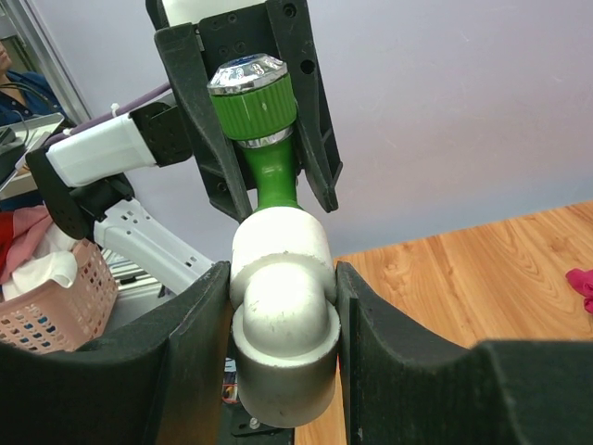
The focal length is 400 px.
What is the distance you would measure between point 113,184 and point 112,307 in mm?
410

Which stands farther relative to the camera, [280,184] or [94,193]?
[94,193]

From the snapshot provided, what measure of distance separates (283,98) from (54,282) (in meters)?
0.61

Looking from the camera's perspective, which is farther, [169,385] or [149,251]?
[149,251]

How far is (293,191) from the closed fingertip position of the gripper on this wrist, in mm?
52

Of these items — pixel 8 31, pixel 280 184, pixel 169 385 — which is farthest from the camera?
pixel 8 31

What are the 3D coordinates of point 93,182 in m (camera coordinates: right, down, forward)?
(-0.253, -0.050, 0.496)

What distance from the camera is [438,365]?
4.2cm

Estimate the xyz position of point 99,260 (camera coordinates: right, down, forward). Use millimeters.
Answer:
(-398, 76, 807)

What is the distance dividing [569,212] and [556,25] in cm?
30.9

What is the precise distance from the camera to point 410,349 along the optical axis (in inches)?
2.83

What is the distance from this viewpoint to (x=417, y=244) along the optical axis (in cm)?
73.9

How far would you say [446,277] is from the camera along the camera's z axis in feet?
2.10

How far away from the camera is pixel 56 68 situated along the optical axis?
0.66 meters

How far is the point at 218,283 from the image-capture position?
0.389 ft

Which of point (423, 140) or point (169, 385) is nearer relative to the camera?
point (169, 385)

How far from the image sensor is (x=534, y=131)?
0.69 meters

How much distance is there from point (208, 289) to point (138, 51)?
2.171 feet

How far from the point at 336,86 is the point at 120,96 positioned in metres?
0.38

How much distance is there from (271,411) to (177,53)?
0.18m

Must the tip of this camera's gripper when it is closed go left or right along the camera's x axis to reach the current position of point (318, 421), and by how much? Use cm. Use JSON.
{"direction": "right", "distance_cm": 3.2}

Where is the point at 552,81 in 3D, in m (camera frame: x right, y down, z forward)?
(0.428, -0.236, 0.652)

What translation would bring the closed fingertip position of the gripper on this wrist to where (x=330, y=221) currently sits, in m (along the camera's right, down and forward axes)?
(0.073, -0.021, 0.655)

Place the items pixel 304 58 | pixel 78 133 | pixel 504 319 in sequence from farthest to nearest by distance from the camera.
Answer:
pixel 504 319 → pixel 78 133 → pixel 304 58

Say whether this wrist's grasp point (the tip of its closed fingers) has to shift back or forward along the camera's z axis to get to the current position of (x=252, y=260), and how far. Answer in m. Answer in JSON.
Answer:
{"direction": "back", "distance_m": 0.024}

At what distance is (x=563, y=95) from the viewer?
26.11 inches

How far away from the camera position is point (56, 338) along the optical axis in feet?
2.18
